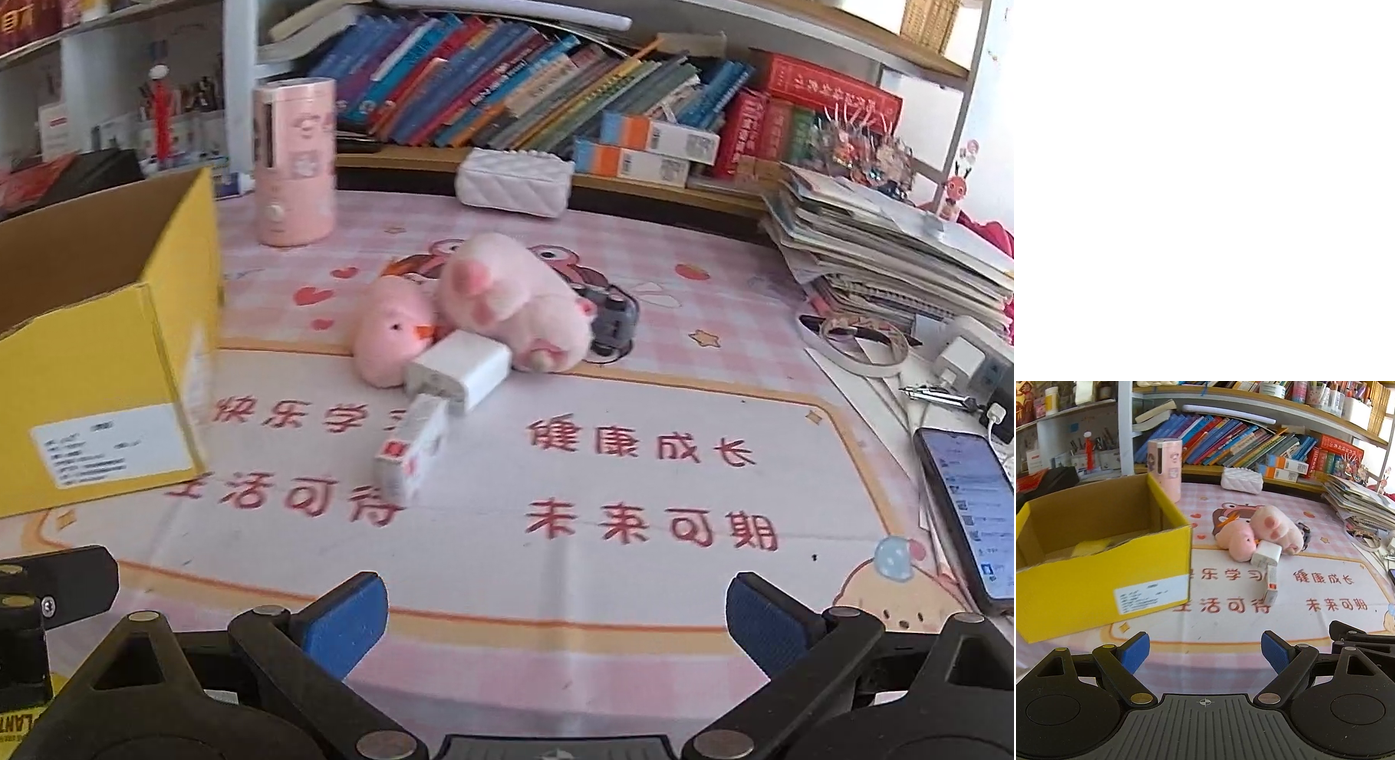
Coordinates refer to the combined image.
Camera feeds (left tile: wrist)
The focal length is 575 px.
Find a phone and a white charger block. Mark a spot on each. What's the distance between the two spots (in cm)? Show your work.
Phone: pixel (985, 516), depth ≈ 29.8 cm
White charger block: pixel (459, 371), depth ≈ 32.1 cm
Offset in the image plane ≈ 35.1 cm
Depth offset = 32.1 − 29.8 = 2.3 cm
Distance = √(offset in the image plane² + depth offset²) = √(35.1² + 2.3²) = 35.2 cm
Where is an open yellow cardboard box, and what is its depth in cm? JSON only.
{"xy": [91, 363], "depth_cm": 19.6}
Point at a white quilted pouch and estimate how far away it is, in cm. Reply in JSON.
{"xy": [514, 180], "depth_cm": 56.2}
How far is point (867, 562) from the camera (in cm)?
28.2
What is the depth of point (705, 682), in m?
0.222
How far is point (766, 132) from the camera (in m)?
0.676
